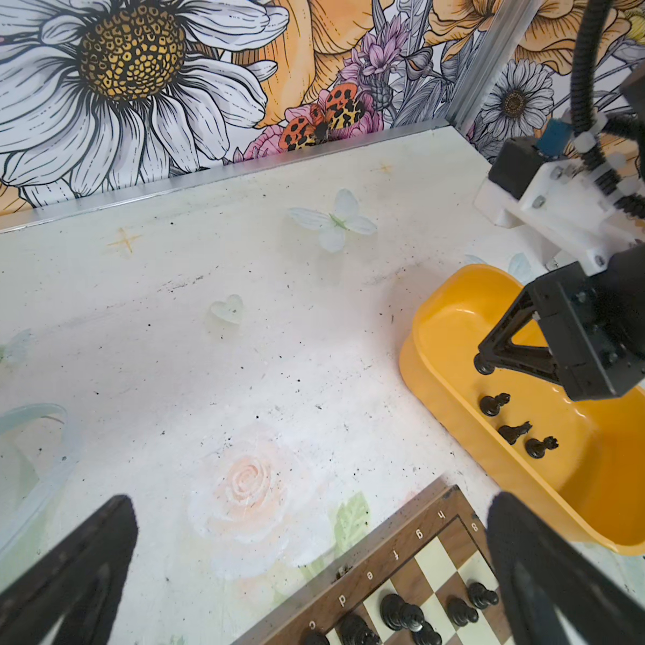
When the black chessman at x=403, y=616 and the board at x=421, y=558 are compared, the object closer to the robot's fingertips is the black chessman.
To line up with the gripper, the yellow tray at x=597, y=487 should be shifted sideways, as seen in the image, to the left.
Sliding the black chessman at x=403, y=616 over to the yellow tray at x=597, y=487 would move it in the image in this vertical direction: up.
